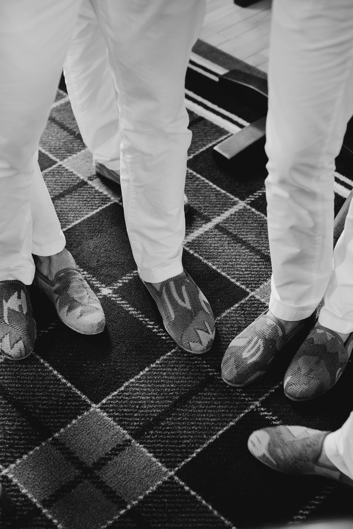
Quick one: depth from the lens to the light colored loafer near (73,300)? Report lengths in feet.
6.0
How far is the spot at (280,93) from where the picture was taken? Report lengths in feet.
4.7
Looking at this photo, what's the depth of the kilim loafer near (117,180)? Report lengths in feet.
7.0
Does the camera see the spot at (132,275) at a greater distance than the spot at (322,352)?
Yes.
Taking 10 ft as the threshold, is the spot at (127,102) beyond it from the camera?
No.
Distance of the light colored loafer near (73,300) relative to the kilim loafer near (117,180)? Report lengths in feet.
1.4
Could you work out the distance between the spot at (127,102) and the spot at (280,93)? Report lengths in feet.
1.1
